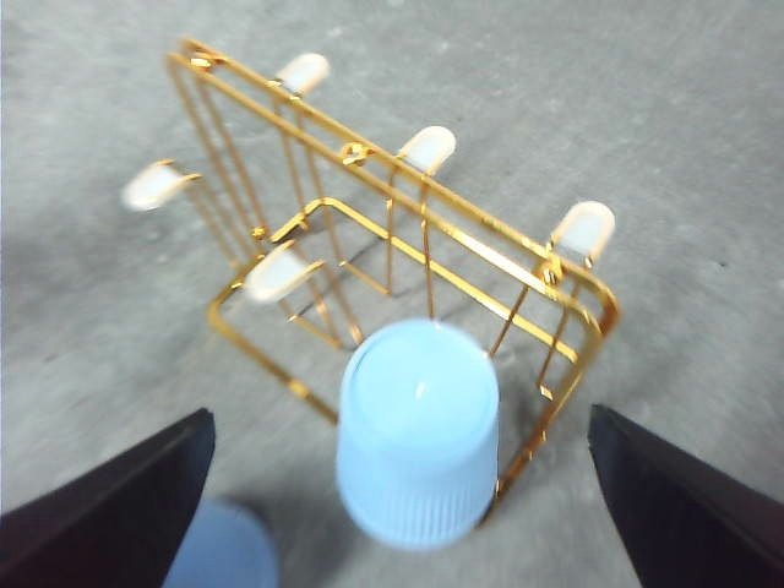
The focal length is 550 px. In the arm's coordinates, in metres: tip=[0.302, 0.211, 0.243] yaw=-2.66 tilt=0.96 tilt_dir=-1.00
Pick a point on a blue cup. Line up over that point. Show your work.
Blue cup: pixel (418, 429)
Spot straight below the gripper: (430, 509)
Gap right in the picture ≈ -0.002 m
Gap up in the picture ≈ 0.022 m
Picture right, in the arm's axes = (cos(yaw), sin(yaw)) = (cos(-2.66), sin(-2.66)) = (-0.886, -0.463)
Picture up, in the arm's axes = (-sin(yaw), cos(yaw)) = (0.463, -0.886)
Move = gap right × picture right + gap up × picture up = -0.002 × (-0.886, -0.463) + 0.022 × (0.463, -0.886) = (0.012, -0.019) m
Target = tip + move = (0.302, 0.211) + (0.012, -0.019) = (0.314, 0.192) m
Distance to move = √(0.012² + (-0.019)²) = 0.022 m
Lined up before the move (within 0.02 m)? 0.022 ≥ 0.02, so no
